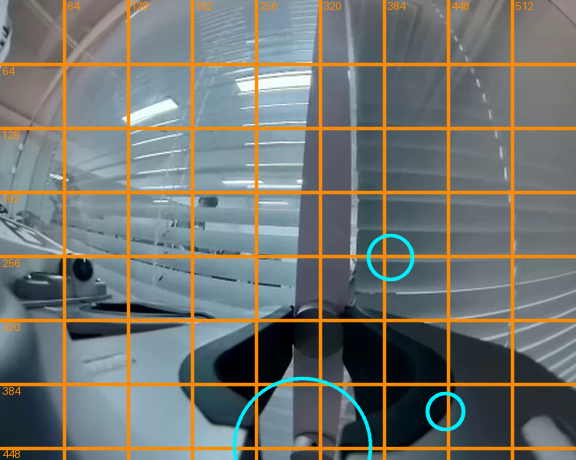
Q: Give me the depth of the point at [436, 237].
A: Estimated at 11.8 cm.
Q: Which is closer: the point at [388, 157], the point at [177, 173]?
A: The point at [388, 157] is the nearer one.
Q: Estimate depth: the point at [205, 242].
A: Estimated at 18.4 cm.
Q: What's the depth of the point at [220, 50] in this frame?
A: The camera is 21.9 cm from the point at [220, 50].
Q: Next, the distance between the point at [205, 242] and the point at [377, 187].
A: Straight line: 16.5 cm.
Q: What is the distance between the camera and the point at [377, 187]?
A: The camera is 13.3 cm from the point at [377, 187].
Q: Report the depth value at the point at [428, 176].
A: It's about 12.3 cm away.
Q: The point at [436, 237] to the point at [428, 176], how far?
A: Roughly 5.1 cm in a straight line.
